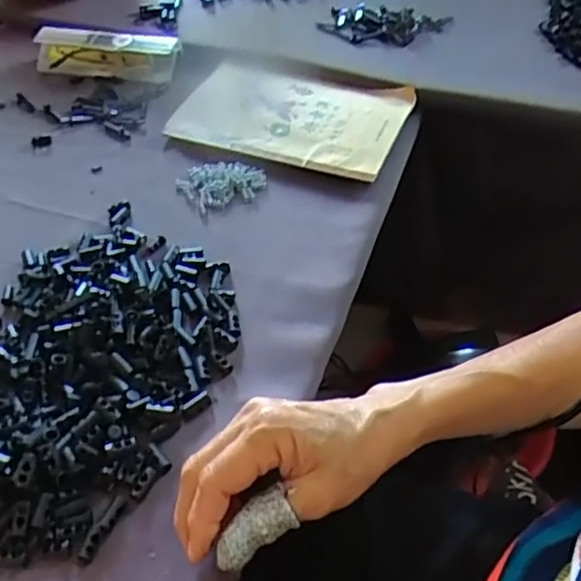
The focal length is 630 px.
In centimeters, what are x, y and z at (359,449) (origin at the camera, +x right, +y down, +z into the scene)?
(3.6, 8.3, 32.6)

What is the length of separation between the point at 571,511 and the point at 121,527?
276 millimetres

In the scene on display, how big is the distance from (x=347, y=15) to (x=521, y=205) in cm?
30.3

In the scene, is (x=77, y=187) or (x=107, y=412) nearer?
(x=107, y=412)

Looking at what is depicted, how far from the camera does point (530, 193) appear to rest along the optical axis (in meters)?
0.710

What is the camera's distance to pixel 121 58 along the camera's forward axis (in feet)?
2.223

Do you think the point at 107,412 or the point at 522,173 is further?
the point at 522,173

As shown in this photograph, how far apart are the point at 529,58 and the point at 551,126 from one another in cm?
16.7

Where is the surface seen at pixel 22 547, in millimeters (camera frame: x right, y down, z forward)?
(-143, 138, 337)

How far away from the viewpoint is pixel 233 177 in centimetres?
55.0

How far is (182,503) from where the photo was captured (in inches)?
12.66

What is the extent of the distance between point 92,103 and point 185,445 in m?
0.413

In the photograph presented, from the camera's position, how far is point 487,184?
2.311ft

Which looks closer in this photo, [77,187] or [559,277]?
[77,187]

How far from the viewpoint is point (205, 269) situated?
0.475m

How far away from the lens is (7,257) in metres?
0.501

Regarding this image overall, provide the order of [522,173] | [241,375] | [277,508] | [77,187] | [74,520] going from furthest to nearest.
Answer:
[522,173] > [77,187] > [241,375] > [74,520] > [277,508]

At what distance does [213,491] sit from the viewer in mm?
305

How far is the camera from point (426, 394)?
0.354 meters

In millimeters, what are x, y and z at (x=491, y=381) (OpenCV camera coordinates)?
(116, 53, 364)

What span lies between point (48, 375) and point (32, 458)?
6.5 centimetres

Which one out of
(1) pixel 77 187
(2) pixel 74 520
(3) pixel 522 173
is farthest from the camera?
(3) pixel 522 173

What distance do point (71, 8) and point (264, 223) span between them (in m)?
0.435
